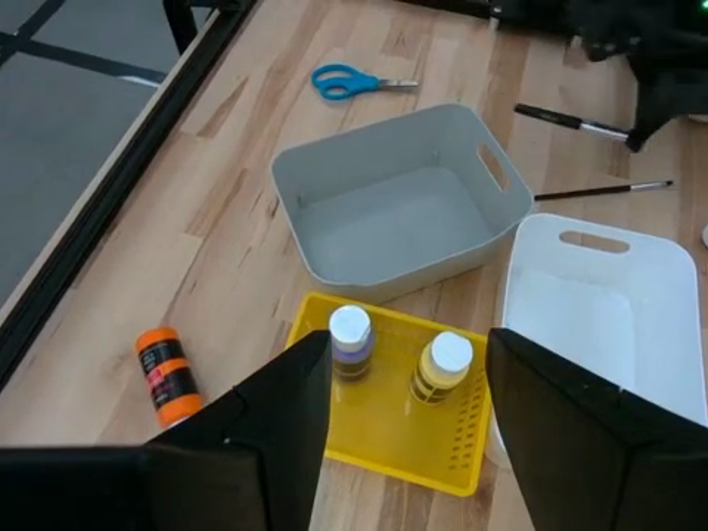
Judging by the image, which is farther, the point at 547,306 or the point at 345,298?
the point at 547,306

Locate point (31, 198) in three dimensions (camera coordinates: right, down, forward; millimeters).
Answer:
(-1048, -218, 1587)

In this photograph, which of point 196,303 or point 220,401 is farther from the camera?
point 196,303

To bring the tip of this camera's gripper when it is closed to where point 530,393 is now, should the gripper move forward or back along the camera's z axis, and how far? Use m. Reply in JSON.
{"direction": "back", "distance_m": 0.026}

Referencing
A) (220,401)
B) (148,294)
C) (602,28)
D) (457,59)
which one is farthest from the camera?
(457,59)

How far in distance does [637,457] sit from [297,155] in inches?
15.58

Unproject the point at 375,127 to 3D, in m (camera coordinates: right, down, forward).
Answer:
(0.020, -0.124, 0.430)

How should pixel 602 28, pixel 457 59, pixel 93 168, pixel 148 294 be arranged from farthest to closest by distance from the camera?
pixel 93 168 → pixel 457 59 → pixel 148 294 → pixel 602 28

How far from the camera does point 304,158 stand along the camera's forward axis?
0.428 meters

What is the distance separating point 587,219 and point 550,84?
0.633 feet

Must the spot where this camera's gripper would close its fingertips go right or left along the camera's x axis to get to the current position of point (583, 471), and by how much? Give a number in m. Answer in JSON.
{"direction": "right", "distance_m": 0.018}

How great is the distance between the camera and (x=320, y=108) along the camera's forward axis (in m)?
0.549

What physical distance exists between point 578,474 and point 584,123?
553mm

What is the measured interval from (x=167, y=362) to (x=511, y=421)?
13.35 inches

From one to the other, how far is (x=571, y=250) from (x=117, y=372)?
400 millimetres

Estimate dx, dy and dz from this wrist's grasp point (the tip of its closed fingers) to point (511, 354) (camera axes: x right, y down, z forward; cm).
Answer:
(1.5, -0.3, -1.9)

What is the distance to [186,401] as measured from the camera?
36.5 cm

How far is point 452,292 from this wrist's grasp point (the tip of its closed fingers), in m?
0.337

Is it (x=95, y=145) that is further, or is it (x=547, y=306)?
(x=95, y=145)

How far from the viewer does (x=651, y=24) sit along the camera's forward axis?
37.1 cm

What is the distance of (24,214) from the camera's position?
155.5cm

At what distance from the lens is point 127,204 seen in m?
0.488

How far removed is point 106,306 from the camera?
1.430 feet

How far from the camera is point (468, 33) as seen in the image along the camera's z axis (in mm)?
611

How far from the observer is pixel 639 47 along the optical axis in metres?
0.385

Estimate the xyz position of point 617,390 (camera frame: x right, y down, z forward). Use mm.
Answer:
(42, 20, 73)

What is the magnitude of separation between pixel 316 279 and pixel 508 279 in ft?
0.499
